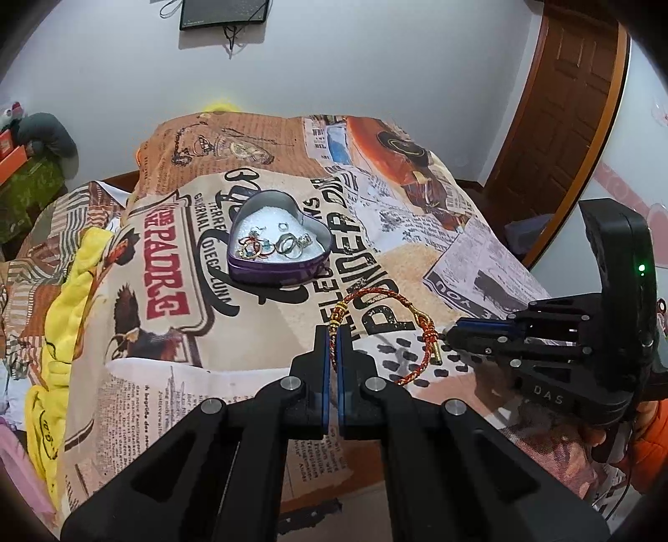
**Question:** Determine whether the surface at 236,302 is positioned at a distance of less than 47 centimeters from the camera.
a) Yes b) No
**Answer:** a)

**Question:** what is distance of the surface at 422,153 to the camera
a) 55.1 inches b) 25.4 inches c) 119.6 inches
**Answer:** b)

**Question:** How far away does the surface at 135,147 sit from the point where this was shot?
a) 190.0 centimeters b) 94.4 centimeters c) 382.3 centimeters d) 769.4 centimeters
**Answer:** b)

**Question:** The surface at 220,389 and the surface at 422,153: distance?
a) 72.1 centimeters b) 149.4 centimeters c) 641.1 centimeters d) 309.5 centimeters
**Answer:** a)

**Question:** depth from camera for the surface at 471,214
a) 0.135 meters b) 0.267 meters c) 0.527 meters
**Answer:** c)

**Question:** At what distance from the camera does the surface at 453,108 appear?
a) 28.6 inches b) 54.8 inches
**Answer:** b)

